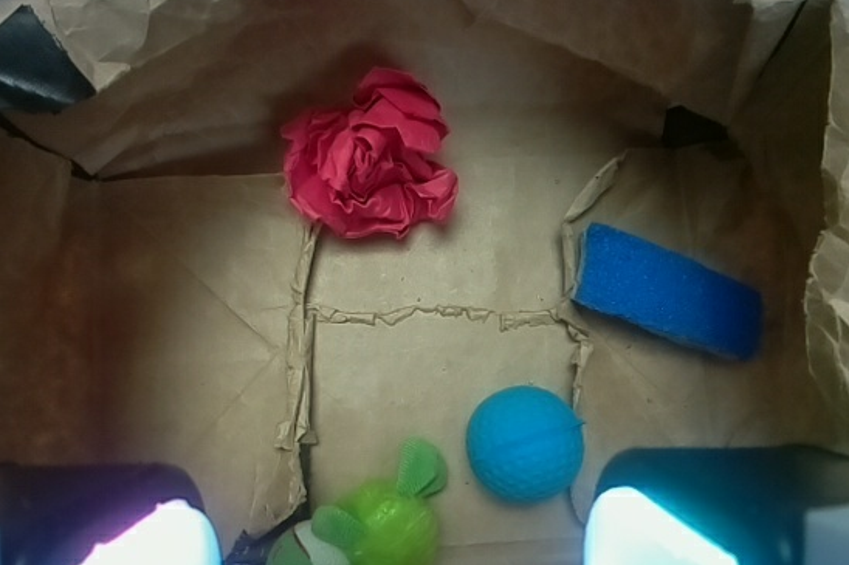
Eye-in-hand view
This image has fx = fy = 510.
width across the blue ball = 39 mm
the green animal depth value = 160 mm
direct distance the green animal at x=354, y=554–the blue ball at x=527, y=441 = 66 mm
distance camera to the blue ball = 165 mm
